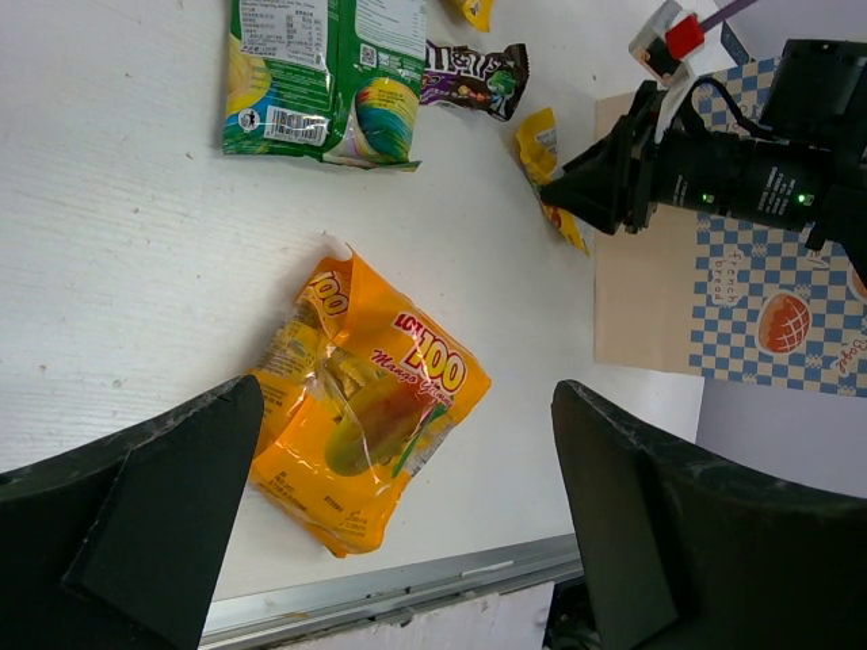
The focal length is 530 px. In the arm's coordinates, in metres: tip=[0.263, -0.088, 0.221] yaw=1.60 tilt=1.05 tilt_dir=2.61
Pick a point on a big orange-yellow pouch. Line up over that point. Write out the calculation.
Big orange-yellow pouch: at (366, 382)
Going straight down, the gripper lands at: (172, 343)
Error right in the image ~ 0.096 m
Error up in the image ~ -0.026 m
Image right, in the arm's axes = (cos(yaw), sin(yaw)) = (cos(1.60), sin(1.60)) = (-0.029, 1.000)
Image up, in the arm's axes = (-sin(yaw), cos(yaw)) = (-1.000, -0.029)
Move = error right * image right + error up * image up = 0.096 * (-0.029, 1.000) + (-0.026) * (-1.000, -0.029) = (0.023, 0.097) m
New position = tip + move = (0.263, -0.088) + (0.023, 0.097) = (0.286, 0.009) m
Length of the move = sqrt(0.023**2 + 0.097**2) = 0.100 m
Lined up already (within 0.02 m)? 0.100 >= 0.02, so no
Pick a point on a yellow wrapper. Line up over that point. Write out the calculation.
Yellow wrapper: at (537, 134)
Going straight down, the gripper lands at: (172, 343)
Error right in the image ~ 0.307 m
Error up in the image ~ 0.174 m
Image right, in the arm's axes = (cos(yaw), sin(yaw)) = (cos(1.60), sin(1.60)) = (-0.029, 1.000)
Image up, in the arm's axes = (-sin(yaw), cos(yaw)) = (-1.000, -0.029)
Move = error right * image right + error up * image up = 0.307 * (-0.029, 1.000) + 0.174 * (-1.000, -0.029) = (-0.183, 0.302) m
New position = tip + move = (0.263, -0.088) + (-0.183, 0.302) = (0.080, 0.214) m
Length of the move = sqrt((-0.183)**2 + 0.302**2) = 0.353 m
Lined up already (within 0.02 m)? 0.353 >= 0.02, so no
